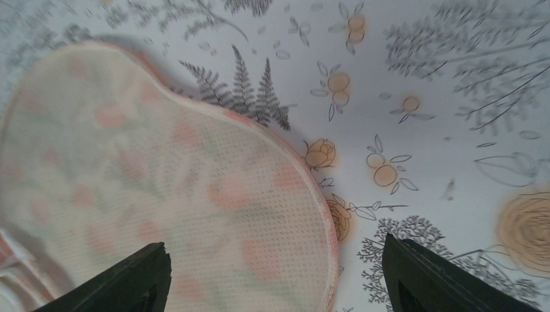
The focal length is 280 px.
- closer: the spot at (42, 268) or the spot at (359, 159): spot at (359, 159)
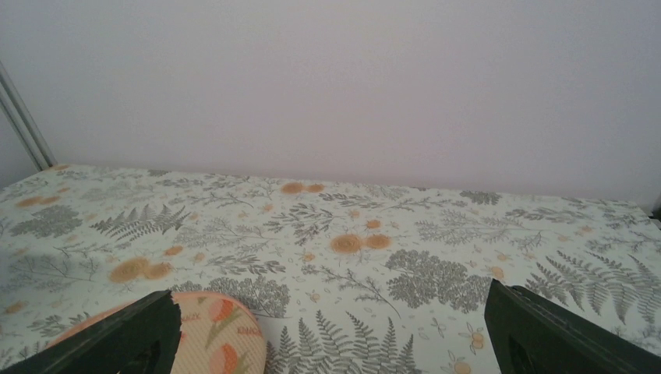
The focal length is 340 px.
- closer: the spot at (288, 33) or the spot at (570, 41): spot at (570, 41)
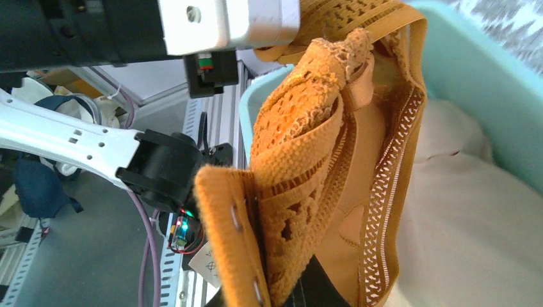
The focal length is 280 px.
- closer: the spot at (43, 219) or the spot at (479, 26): spot at (479, 26)
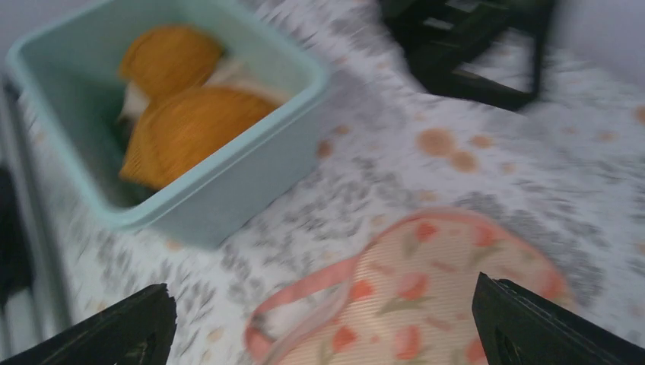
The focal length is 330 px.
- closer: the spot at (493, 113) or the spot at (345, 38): spot at (493, 113)
